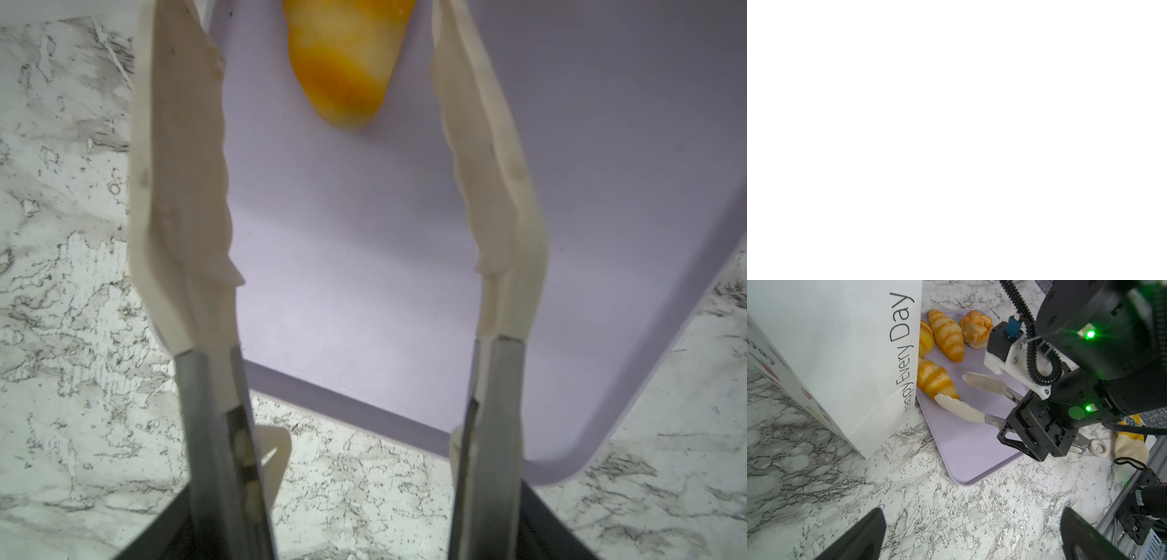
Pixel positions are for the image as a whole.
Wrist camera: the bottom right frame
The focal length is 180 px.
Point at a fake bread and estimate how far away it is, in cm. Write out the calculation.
Position in the image: (946, 333)
Edges: (939, 311), (958, 362)
Span in pixels = sqrt((958 - 939)^2 + (362 - 311)^2) = 54 px
True span ≈ 12.1 cm
Depth = focal length * true span / span in pixels = 180 * 12.1 / 54 = 40.3 cm
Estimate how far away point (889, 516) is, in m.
0.271
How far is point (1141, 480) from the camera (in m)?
0.456
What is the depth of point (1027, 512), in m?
0.340
